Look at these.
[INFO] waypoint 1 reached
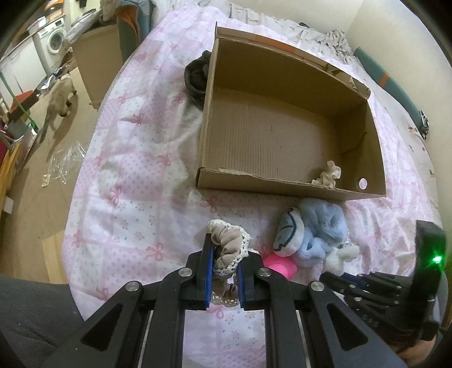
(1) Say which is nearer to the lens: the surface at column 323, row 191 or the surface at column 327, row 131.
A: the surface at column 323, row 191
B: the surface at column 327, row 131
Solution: A: the surface at column 323, row 191
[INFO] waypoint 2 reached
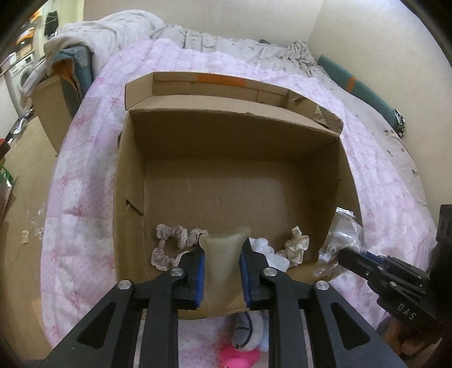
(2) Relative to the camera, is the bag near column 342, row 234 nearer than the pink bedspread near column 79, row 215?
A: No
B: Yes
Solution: B: Yes
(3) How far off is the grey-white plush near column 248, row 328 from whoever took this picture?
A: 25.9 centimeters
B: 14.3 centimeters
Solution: B: 14.3 centimeters
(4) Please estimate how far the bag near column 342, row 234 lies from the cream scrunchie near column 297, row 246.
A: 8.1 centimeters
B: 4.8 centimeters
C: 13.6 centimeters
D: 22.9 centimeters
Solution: A: 8.1 centimeters
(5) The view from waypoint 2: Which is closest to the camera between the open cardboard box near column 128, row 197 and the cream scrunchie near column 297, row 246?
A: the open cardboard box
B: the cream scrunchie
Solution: A: the open cardboard box
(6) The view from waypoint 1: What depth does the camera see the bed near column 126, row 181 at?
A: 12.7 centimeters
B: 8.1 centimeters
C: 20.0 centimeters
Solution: C: 20.0 centimeters
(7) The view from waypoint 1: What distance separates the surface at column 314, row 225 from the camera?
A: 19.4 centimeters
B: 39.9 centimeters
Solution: A: 19.4 centimeters
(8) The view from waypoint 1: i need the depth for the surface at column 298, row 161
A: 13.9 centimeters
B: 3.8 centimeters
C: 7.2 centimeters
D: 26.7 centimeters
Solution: D: 26.7 centimeters
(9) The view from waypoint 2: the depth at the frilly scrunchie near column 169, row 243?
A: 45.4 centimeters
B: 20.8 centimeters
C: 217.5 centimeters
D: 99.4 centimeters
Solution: B: 20.8 centimeters
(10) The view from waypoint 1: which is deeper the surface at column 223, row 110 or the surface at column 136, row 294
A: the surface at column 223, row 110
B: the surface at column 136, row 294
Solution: A: the surface at column 223, row 110
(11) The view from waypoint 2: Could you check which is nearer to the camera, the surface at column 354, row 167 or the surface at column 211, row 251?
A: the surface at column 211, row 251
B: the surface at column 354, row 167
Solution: A: the surface at column 211, row 251
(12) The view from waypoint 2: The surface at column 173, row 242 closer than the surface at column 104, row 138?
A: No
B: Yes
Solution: B: Yes
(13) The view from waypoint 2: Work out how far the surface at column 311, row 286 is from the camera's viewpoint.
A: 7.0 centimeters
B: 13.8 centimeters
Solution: A: 7.0 centimeters
